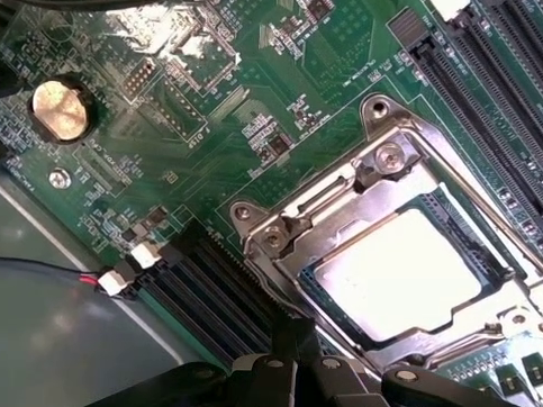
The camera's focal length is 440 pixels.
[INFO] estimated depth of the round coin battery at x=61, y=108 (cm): 14.7
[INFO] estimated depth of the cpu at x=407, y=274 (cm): 14.6
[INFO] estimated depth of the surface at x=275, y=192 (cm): 15.1
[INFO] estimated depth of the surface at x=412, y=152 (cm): 13.0
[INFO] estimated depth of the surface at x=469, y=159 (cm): 13.3
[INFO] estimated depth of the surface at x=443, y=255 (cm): 14.1
